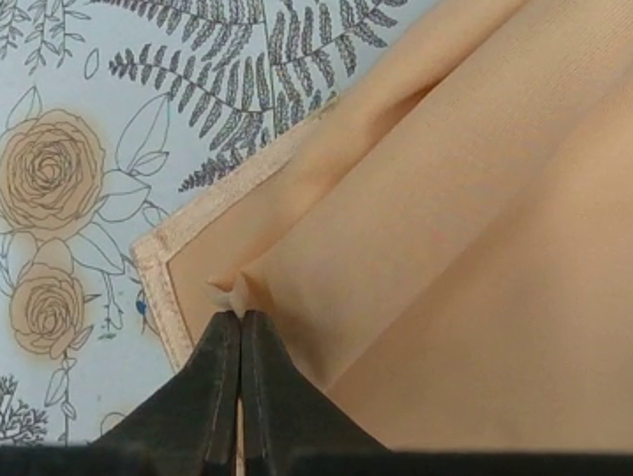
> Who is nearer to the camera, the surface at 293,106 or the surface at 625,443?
surface at 625,443
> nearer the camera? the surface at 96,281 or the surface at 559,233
surface at 559,233
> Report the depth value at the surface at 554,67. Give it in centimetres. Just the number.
14
